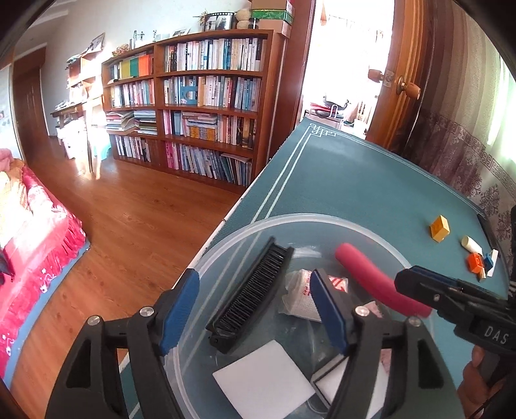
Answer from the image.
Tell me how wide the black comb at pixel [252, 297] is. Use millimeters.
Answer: Looks like 27 mm.
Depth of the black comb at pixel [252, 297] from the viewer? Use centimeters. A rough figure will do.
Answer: Around 14 cm.
